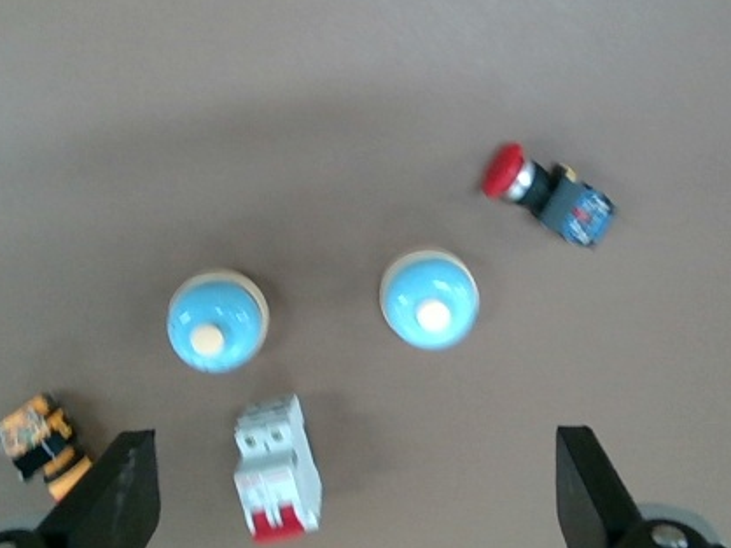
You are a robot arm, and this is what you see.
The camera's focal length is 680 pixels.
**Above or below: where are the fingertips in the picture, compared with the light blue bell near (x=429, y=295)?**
The fingertips appear below the light blue bell near (x=429, y=295) in the picture.

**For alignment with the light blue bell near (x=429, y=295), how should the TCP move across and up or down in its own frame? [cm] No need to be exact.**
Move 3 centimeters right and 3 centimeters down.

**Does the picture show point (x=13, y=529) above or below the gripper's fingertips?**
In the picture, point (x=13, y=529) is below the gripper's fingertips.

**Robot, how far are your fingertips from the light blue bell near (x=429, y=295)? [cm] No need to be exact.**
I estimate 26 centimeters.

